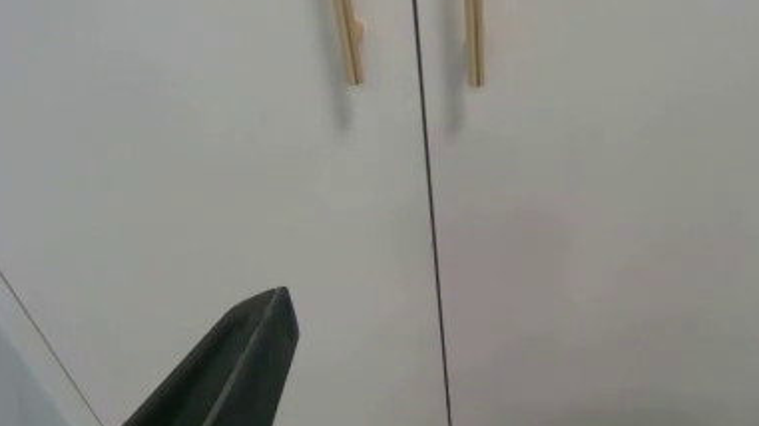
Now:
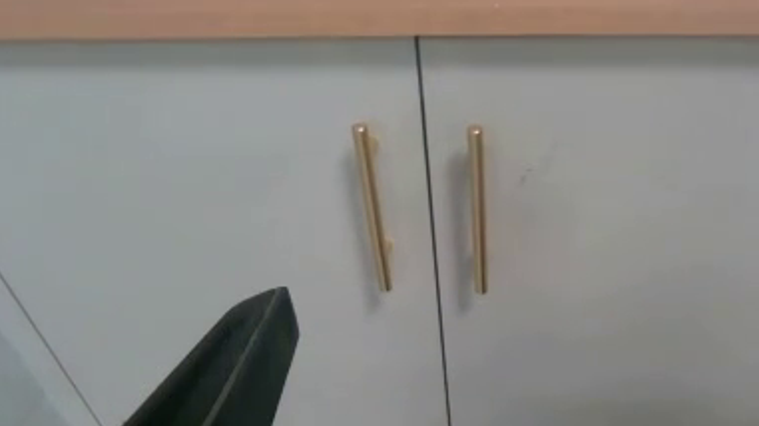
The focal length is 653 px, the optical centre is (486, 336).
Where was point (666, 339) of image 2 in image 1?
[702, 176]
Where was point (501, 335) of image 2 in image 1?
[500, 169]
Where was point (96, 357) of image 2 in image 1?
[10, 207]
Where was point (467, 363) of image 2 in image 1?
[459, 211]
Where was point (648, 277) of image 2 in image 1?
[683, 80]
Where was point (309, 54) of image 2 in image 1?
out of view
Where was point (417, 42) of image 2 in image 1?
out of view
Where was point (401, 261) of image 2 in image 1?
[376, 56]
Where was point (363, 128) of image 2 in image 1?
out of view
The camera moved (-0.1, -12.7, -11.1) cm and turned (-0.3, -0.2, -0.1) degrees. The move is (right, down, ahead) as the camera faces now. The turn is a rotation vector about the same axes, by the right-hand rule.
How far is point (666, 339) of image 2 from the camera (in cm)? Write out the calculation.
Match in image 1: (702, 176)
Lens distortion: small
With the camera's turn undone = (702, 176) rotated by (0.3, 0.2, 0.1) degrees = (705, 173)
Disparity in y = 173 - 339 = -166 px
Pixels from centre = 173 - 336 = -163 px
Depth = (focal length * move down - pixels from centre * move ahead) / disparity = (653 * (-12.7) - (-163) * (-11.1)) / (-166) = (-8293.1 - 1809.3) / (-166) = -10102.4 / (-166) = 60.9 cm
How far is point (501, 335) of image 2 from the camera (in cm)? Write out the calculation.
Match in image 1: (500, 169)
Lens distortion: small
With the camera's turn undone = (500, 169) rotated by (0.3, 0.2, 0.1) degrees = (503, 165)
Disparity in y = 165 - 335 = -170 px
Pixels from centre = 165 - 336 = -171 px
Depth = (focal length * move down - pixels from centre * move ahead) / disparity = (653 * (-12.7) - (-171) * (-11.1)) / (-170) = (-8293.1 - 1898.1) / (-170) = -10191.2 / (-170) = 59.9 cm
